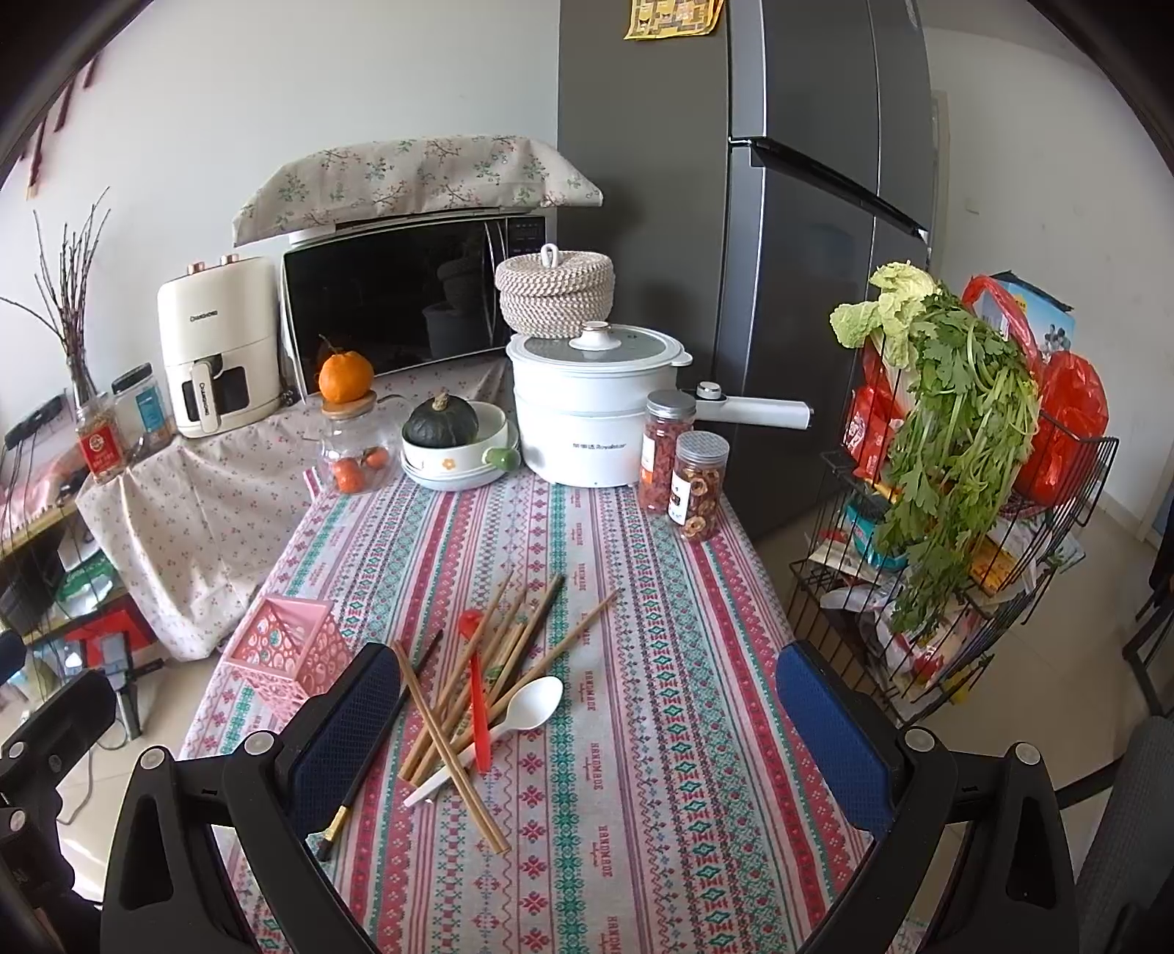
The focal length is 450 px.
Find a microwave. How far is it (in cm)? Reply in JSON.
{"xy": [405, 293], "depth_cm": 60.8}
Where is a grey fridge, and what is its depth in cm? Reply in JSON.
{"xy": [760, 160], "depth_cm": 45.9}
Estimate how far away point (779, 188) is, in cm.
49.3
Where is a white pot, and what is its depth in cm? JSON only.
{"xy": [580, 392], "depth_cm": 50.1}
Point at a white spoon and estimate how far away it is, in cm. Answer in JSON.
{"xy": [540, 697], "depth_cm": 33.8}
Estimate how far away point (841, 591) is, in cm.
52.4
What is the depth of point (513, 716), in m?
0.33
